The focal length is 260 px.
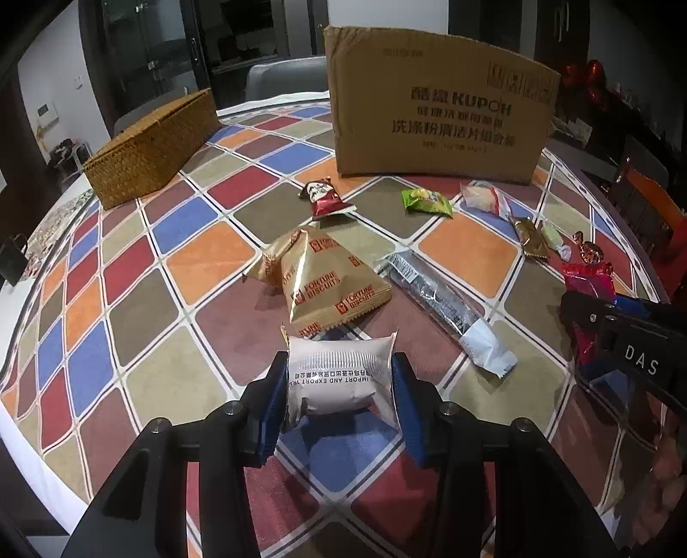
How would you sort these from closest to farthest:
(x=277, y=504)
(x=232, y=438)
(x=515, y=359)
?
(x=232, y=438) < (x=277, y=504) < (x=515, y=359)

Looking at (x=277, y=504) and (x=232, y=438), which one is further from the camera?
(x=277, y=504)

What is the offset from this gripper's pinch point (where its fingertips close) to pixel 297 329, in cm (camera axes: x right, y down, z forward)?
(-2.0, -1.8, -0.9)

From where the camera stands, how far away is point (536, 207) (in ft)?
0.712

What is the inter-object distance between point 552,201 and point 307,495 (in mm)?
361

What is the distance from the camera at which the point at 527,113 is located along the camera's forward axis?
16.4 centimetres

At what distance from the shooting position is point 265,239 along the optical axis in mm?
201

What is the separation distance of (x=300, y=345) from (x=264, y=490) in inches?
3.13

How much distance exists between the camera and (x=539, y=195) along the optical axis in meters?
0.231

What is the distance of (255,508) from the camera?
3.70 inches

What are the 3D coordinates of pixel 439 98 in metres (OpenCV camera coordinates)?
(0.086, -0.167, 0.170)

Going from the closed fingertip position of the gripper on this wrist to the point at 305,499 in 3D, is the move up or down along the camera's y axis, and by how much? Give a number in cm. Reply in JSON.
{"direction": "down", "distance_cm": 6.5}

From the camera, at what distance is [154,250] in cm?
20.9

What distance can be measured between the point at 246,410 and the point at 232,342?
0.088m

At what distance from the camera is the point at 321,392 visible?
0.094m

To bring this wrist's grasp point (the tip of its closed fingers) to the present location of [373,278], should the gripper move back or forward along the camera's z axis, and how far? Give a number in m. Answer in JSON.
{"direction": "forward", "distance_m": 0.022}

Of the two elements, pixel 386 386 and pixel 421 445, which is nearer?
pixel 421 445

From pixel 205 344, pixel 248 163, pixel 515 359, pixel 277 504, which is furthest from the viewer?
pixel 248 163

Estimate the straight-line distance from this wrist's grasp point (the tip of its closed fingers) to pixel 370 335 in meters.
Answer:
0.027

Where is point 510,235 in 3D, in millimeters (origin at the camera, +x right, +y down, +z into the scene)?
(148, -49, 191)

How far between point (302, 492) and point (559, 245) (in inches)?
10.45

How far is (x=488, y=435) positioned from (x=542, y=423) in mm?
91

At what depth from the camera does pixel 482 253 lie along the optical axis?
0.181 m

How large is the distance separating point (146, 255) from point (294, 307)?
0.191 metres

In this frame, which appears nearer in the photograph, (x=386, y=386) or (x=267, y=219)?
(x=386, y=386)

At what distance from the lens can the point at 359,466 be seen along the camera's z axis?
0.352 feet

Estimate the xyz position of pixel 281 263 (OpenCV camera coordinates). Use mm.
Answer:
(-32, -16, 143)
